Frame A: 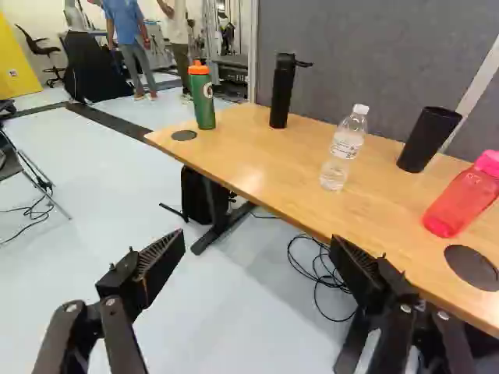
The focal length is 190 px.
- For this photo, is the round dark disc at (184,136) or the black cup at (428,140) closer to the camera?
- The black cup.
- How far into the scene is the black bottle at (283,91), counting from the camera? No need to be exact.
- Roughly 66 cm.
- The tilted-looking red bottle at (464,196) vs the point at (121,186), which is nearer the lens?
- The tilted-looking red bottle at (464,196).
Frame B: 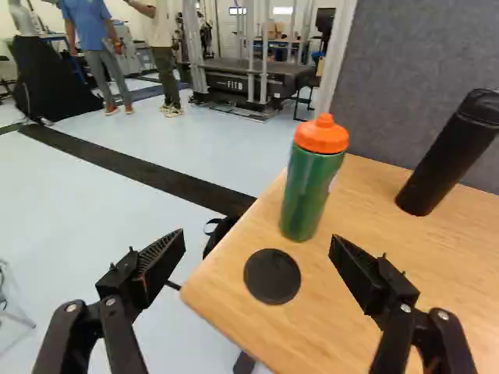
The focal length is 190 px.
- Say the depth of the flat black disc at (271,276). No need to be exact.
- Roughly 29 cm.
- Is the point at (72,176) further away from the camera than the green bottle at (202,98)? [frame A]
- Yes.
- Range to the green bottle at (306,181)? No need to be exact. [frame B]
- Roughly 25 cm.
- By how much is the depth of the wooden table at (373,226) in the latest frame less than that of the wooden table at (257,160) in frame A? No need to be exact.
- 18 cm.
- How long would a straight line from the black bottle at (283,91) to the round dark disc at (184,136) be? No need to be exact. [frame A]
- Roughly 39 cm.
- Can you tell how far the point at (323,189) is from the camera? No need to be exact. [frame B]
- Roughly 26 cm.
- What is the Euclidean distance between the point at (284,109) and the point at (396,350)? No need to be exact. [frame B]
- Roughly 347 cm.
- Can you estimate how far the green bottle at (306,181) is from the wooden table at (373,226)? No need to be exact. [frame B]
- Roughly 23 cm.
